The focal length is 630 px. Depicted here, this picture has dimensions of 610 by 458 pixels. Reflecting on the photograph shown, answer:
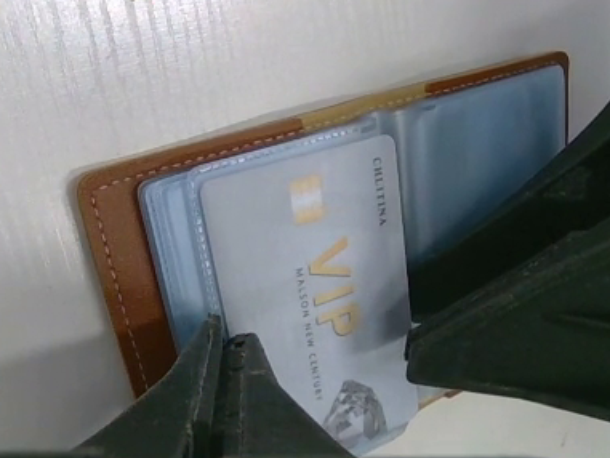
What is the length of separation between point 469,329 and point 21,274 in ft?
0.336

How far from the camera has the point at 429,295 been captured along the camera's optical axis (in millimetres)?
181

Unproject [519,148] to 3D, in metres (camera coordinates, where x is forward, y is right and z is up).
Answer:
(0.193, 0.064, 0.024)

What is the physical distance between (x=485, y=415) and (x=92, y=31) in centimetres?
18.4

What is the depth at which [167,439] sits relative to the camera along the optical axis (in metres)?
0.081

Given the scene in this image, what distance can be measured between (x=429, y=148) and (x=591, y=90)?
89 mm

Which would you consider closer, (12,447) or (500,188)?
(12,447)

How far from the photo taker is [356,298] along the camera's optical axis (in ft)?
0.543

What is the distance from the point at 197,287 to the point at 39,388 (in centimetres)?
4.2

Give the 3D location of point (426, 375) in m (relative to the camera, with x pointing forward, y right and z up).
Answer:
(0.157, 0.030, -0.037)

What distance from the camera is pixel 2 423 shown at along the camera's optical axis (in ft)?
0.430

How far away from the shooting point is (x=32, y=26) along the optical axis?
123 mm

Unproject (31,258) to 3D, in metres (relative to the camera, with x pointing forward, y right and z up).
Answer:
(0.129, -0.058, -0.006)

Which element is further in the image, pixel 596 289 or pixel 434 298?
pixel 434 298

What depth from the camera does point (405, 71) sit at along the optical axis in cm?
17.9

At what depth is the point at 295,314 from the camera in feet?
0.514

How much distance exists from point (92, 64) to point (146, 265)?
4.4 centimetres

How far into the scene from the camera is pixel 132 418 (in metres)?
0.089

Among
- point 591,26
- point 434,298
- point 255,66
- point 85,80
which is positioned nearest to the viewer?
point 85,80

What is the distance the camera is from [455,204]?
7.22 inches

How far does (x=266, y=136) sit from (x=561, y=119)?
0.347ft

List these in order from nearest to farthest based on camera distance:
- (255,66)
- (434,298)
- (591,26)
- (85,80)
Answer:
(85,80), (255,66), (434,298), (591,26)

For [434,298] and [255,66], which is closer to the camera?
[255,66]
